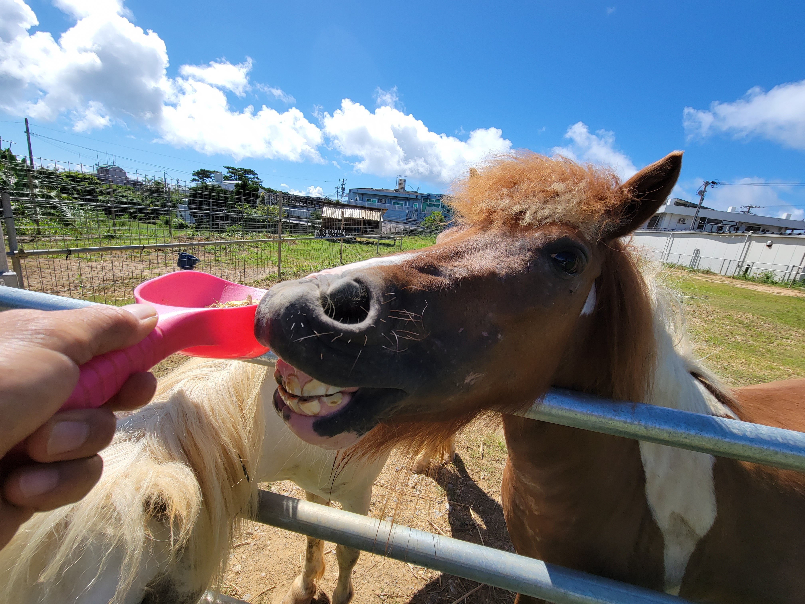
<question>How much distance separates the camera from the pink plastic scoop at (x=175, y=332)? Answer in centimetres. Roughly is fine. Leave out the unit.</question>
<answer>32</answer>
